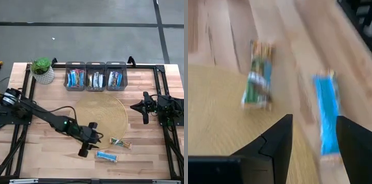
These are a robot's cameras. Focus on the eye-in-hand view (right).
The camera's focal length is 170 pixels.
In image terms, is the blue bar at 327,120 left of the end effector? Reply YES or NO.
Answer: NO
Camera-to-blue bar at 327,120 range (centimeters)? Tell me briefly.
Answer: 21.6 centimetres from the camera.
